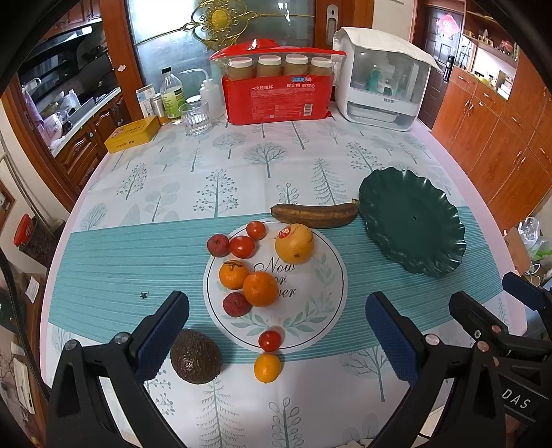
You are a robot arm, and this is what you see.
Q: Determine the distance from the spot at pixel 152,129 to the spot at pixel 387,309.
(A) 261.7cm
(B) 500.9cm
(C) 71.5cm
(D) 136.8cm
A: C
Q: Let me know the depth of the spot at pixel 383,392.
(A) 36.2cm
(B) 19.3cm
A: B
Q: Say the depth of the spot at pixel 251,121.
(A) 51.6cm
(B) 30.9cm
A: A
Q: For this image, is the spot at pixel 162,200 less than 50cm away from the camera?
(A) Yes
(B) No
A: A
Q: Please identify which of the spot at pixel 443,241 and the spot at pixel 152,129 is nearest the camera.
(A) the spot at pixel 443,241
(B) the spot at pixel 152,129
A: A
Q: Depth of the spot at pixel 368,387 from the viewer?
(A) 20.1cm
(B) 37.2cm
A: A
Q: Estimate how far from the lens the spot at pixel 387,309 is.
(A) 22.2cm
(B) 8.7cm
(C) 13.9cm
(D) 35.4cm
A: B
